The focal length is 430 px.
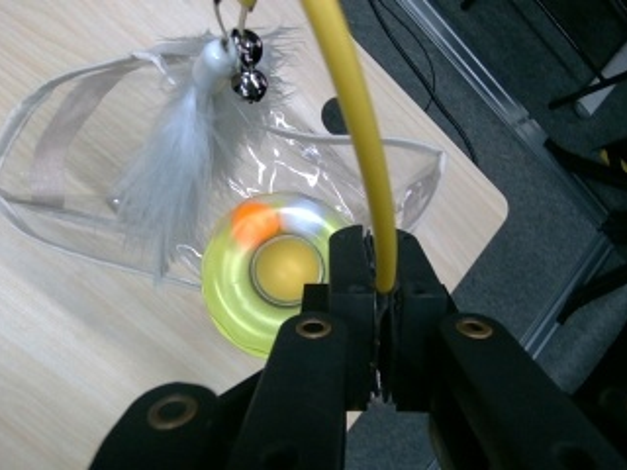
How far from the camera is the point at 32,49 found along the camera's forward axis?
0.435 metres

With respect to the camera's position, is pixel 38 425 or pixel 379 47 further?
pixel 379 47

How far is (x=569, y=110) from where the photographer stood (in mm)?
1386

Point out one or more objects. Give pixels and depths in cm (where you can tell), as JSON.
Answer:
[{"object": "feather", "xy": [177, 147]}, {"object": "yellow stem", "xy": [353, 118]}, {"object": "pouch", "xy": [65, 128], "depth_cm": 36.0}]

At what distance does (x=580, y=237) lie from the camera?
1.375 m

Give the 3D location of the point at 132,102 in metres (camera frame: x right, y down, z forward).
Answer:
(-0.190, -0.139, 0.455)

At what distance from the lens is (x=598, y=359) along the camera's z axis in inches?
53.86

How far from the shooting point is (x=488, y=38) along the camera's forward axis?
4.344 feet

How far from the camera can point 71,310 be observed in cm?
43.5

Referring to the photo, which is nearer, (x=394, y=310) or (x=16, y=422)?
(x=394, y=310)

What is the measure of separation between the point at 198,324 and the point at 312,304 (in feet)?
1.305

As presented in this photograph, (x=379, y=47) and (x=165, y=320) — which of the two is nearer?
(x=165, y=320)

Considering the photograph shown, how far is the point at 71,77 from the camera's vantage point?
0.309 metres

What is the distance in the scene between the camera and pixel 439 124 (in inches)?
50.40

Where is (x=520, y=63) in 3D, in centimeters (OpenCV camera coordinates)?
(67.3, -55.8, 134.9)

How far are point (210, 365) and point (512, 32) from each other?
4.626 ft

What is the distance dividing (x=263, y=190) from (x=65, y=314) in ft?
0.772

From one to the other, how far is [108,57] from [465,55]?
1.157m
